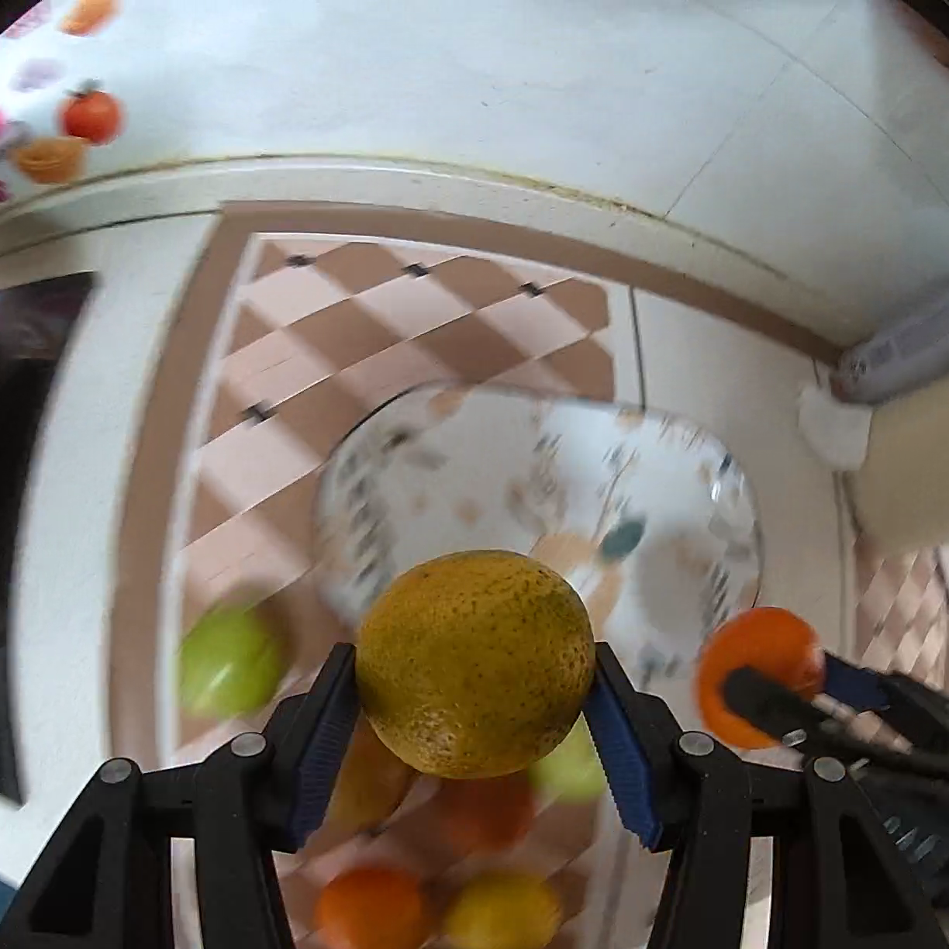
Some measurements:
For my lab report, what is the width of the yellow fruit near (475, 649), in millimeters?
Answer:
Approximately 56mm.
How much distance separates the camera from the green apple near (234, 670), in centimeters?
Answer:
19.2cm from the camera.
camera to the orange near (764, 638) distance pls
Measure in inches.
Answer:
It's roughly 6.1in from the lens.
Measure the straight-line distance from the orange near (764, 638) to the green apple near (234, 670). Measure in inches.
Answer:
I get 8.9in.
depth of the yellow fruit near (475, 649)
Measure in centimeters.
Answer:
Approximately 9.7cm.
